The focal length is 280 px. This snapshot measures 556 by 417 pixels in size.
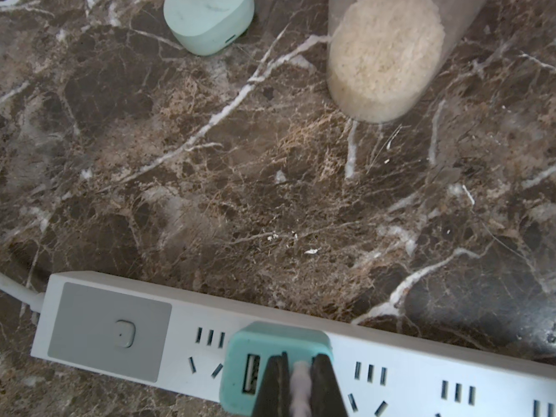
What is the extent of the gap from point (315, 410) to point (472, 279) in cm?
14.1

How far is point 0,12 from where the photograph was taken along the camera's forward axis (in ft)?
0.772

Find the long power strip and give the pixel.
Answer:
(411,363)

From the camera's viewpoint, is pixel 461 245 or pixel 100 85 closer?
pixel 461 245

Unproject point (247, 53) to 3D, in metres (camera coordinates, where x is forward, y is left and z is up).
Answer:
(0.199, 0.021, 0.102)

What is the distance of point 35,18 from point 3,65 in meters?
0.042

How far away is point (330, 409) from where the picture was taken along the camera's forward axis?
2.64 inches

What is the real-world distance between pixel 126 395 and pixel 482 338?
0.223m

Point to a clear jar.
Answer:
(385, 52)

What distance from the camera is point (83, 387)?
0.191 m

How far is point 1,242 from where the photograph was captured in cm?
21.2

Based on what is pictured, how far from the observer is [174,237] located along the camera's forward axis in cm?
19.3

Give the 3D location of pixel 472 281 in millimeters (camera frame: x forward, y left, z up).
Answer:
(161, -118, -41)

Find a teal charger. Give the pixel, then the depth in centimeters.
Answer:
(276, 339), 10.9 centimeters

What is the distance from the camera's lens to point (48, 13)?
0.229 meters

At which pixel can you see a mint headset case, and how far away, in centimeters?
[208,8], 17.9 centimeters

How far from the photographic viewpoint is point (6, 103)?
0.225m

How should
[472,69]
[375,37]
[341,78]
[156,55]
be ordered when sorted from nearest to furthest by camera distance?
[375,37] → [341,78] → [472,69] → [156,55]

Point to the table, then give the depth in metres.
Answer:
[290,203], 0.183 metres

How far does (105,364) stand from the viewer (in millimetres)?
158

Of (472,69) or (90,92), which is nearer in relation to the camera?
(472,69)

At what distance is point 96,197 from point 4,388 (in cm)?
13.3
